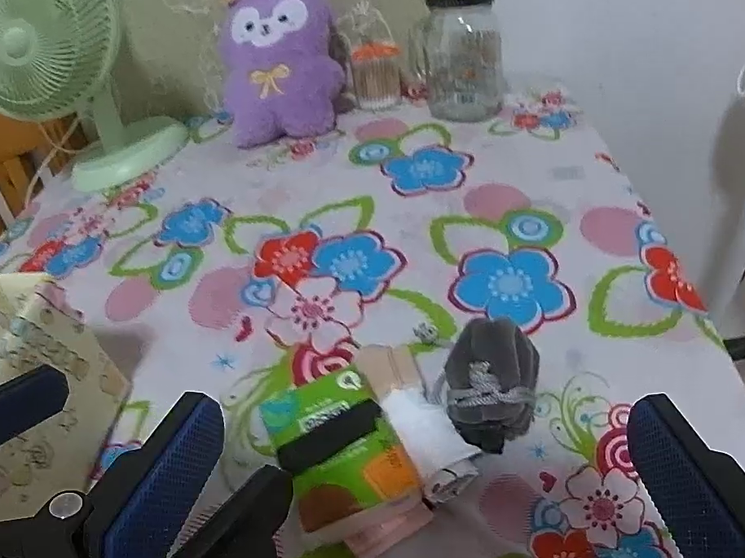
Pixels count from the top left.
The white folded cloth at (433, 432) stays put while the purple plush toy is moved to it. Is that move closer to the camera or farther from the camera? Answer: Closer
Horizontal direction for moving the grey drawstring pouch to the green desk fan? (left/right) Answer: Left
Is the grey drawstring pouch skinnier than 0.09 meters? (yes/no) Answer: Yes
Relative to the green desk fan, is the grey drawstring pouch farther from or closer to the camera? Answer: Closer
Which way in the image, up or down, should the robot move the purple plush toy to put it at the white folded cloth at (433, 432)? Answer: Down
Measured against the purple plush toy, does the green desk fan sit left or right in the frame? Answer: Left
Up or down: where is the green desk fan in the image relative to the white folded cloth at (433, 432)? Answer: Up
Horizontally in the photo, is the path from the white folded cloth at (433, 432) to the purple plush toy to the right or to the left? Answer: Left
